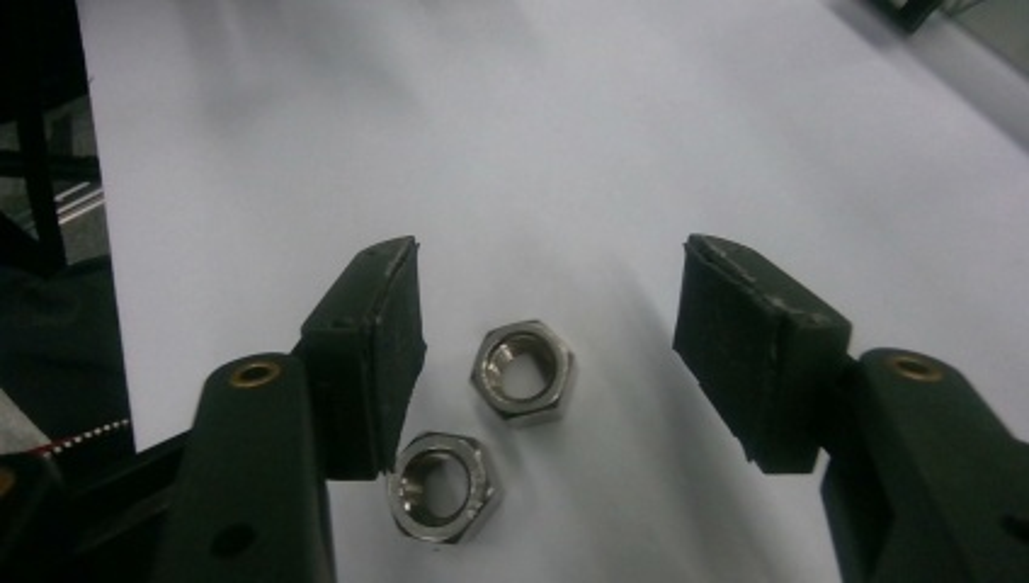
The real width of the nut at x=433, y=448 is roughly 2.2cm.
